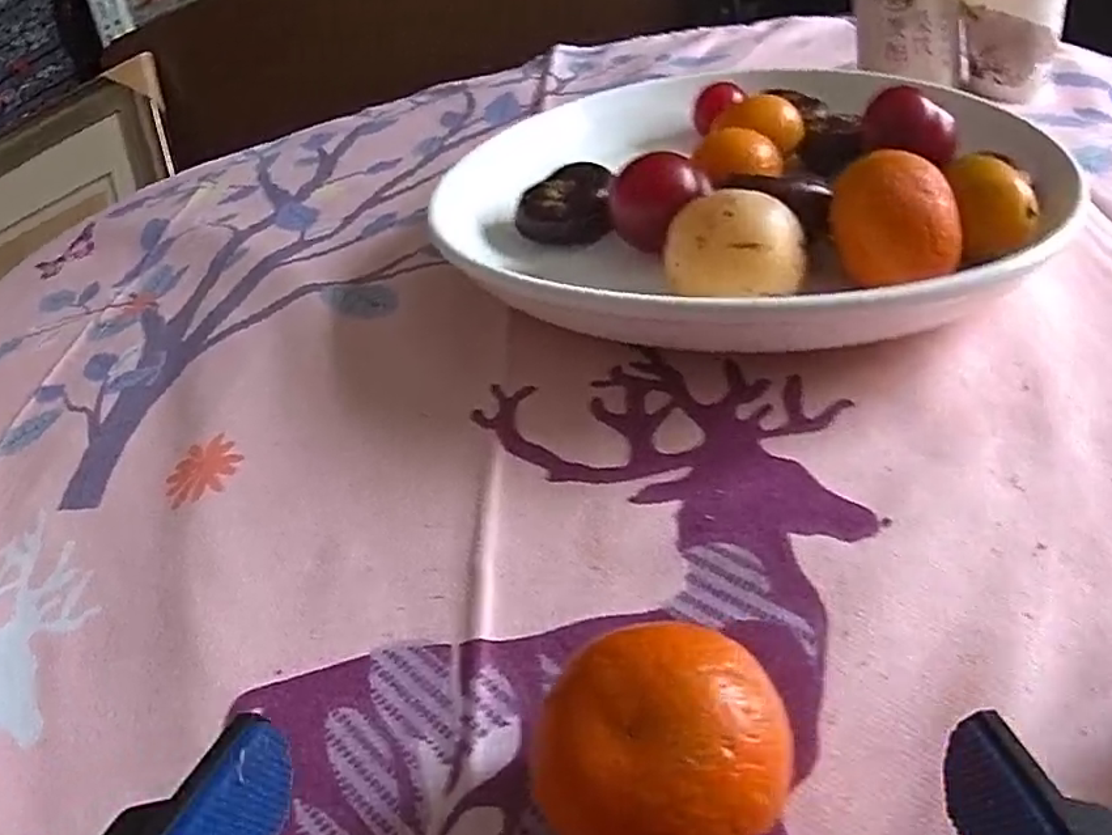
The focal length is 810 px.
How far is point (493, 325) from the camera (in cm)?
28.5
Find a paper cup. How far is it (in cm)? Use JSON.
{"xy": [1013, 22], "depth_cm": 36.3}
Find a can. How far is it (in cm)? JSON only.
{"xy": [907, 15], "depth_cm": 37.4}
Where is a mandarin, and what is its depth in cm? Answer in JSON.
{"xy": [661, 772], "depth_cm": 11.8}
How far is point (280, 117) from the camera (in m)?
1.031
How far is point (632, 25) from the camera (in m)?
1.049
